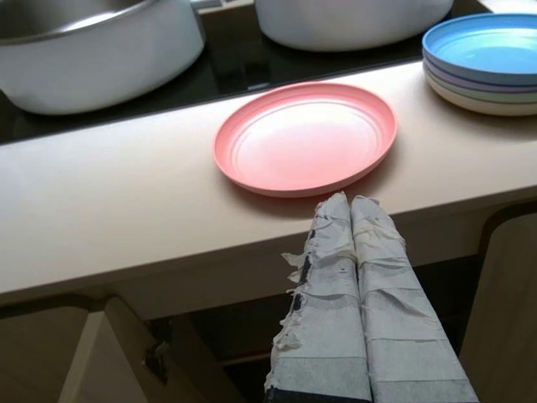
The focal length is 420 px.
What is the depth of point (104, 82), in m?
0.53
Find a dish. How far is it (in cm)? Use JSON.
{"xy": [305, 136], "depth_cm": 46.2}
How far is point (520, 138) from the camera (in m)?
0.42
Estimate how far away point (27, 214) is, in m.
0.44
